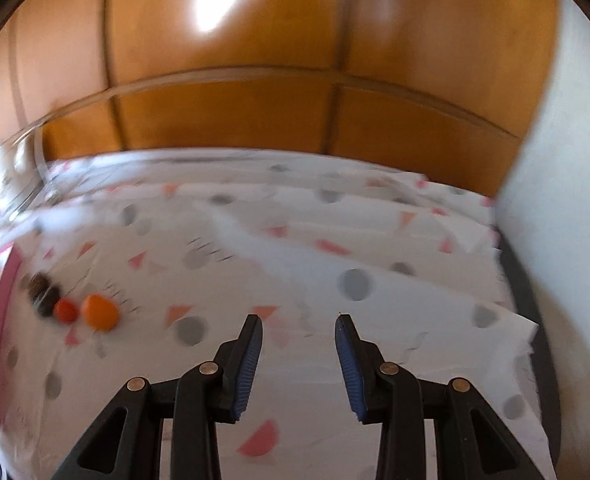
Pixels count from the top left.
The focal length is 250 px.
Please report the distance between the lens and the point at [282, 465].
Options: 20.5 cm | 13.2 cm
13.2 cm
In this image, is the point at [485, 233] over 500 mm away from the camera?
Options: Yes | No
No
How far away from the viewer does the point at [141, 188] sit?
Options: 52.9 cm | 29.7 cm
29.7 cm
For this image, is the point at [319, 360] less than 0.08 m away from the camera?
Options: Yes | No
No
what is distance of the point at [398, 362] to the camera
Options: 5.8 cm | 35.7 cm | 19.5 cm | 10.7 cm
19.5 cm
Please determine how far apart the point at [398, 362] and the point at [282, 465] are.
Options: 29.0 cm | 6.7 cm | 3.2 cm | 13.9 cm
13.9 cm
